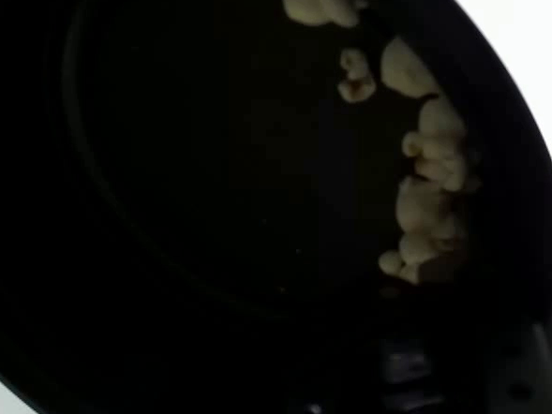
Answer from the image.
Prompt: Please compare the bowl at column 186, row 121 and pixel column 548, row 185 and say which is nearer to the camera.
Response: Pretty sure it's pixel column 548, row 185.

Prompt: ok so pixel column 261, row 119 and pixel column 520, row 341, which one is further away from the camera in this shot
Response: Pixel column 261, row 119 is deeper.

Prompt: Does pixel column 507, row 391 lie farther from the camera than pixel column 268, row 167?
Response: No

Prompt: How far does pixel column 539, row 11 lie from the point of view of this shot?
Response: Maybe 45.9 cm.

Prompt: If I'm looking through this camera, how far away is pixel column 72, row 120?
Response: Pixel column 72, row 120 sits about 21.1 cm away.

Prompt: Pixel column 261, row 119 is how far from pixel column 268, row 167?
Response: Just about 1.5 cm.

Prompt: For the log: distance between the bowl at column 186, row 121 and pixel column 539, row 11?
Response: approx 35.5 cm

